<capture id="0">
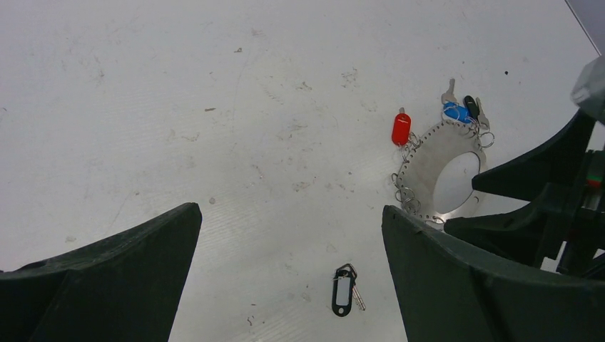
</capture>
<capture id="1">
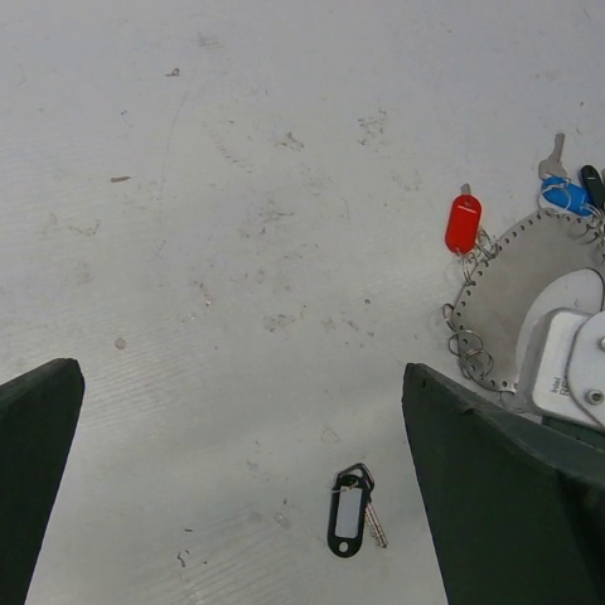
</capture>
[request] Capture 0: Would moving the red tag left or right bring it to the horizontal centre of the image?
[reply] left
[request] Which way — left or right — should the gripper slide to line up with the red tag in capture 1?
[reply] right
